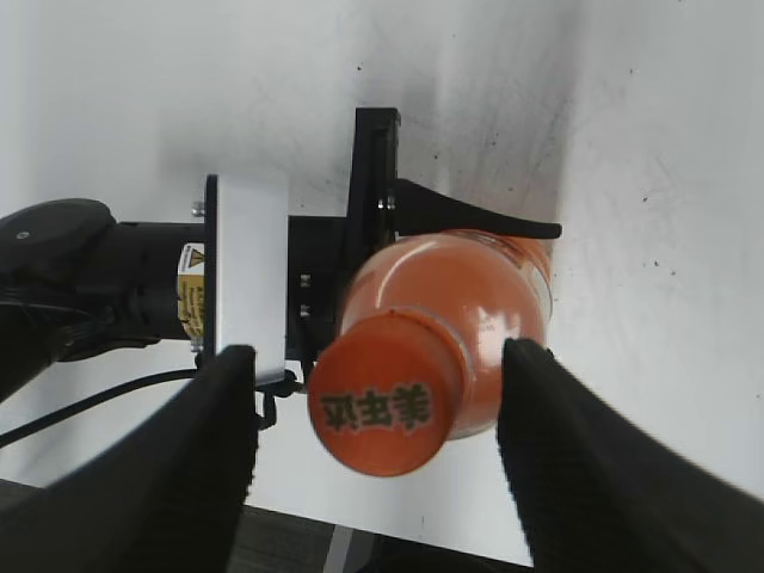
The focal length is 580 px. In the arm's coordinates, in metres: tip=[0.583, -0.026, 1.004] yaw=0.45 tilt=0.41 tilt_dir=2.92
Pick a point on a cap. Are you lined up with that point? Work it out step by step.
Cap: at (384, 410)
Going straight down, the gripper lands at: (379, 387)
Gap right in the picture ≈ 0.004 m
Gap up in the picture ≈ 0.000 m
Picture right, in the arm's axes = (cos(yaw), sin(yaw)) = (cos(0.45), sin(0.45)) = (0.900, 0.435)
Picture up, in the arm's axes = (-sin(yaw), cos(yaw)) = (-0.435, 0.900)
Move = gap right × picture right + gap up × picture up = 0.004 × (0.900, 0.435) + 0.000 × (-0.435, 0.900) = (0.004, 0.002) m
Target = tip + move = (0.583, -0.026) + (0.004, 0.002) = (0.587, -0.024) m
Distance to move = √(0.004² + 0.002²) = 0.004 m
Lined up (within 0.02 m)? 0.004 < 0.02, so yes
